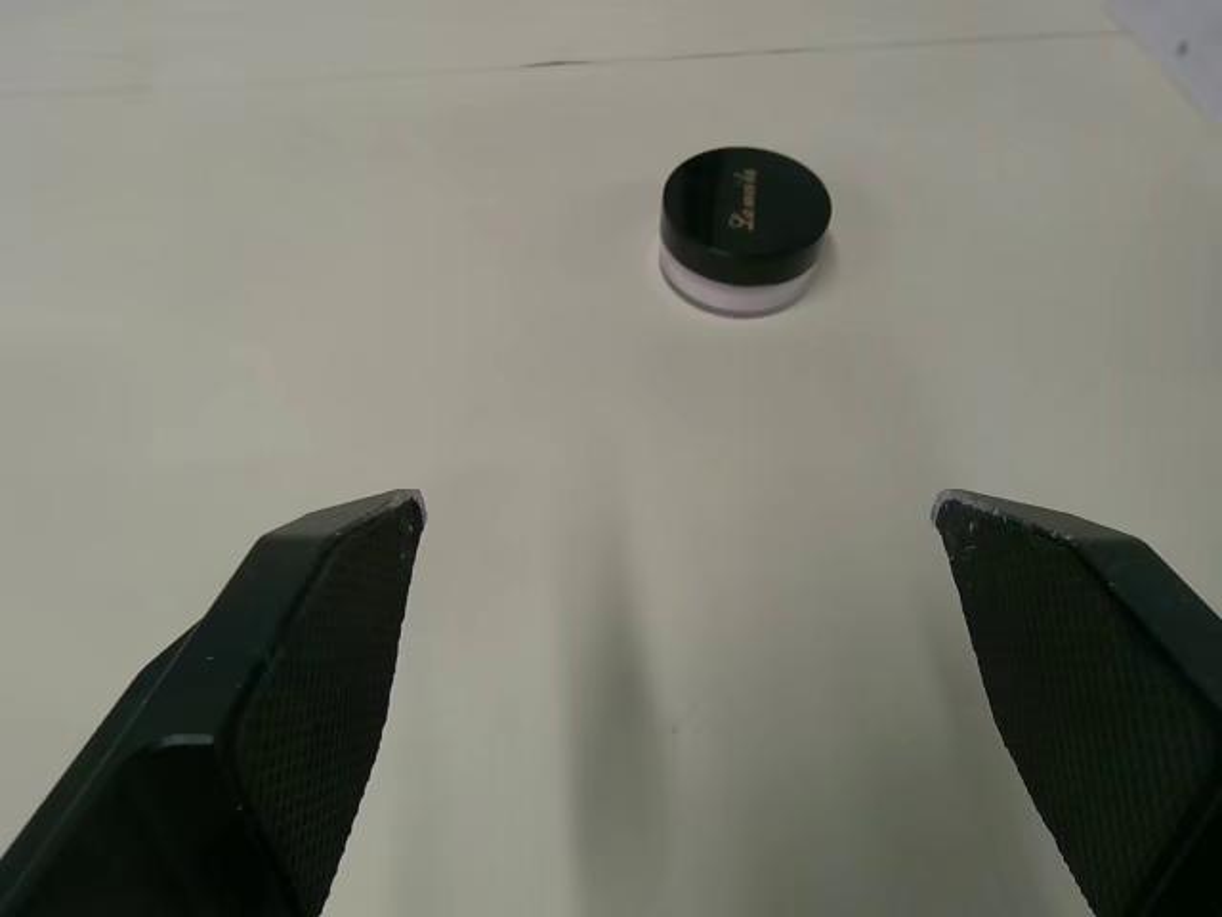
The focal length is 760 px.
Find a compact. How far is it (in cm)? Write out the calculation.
Position in the image: (745, 211)
Edges: (661, 220), (820, 243)
Apparent size = sqrt((820 - 661)^2 + (243 - 220)^2) = 161 px
Real size: about 4.8 cm
Distance from the camera = focal length * real size / apparent size = 760 * 4.8 / 161 = 22.7 cm
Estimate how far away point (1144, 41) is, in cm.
32.2
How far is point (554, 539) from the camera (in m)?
0.196
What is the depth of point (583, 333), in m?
0.236
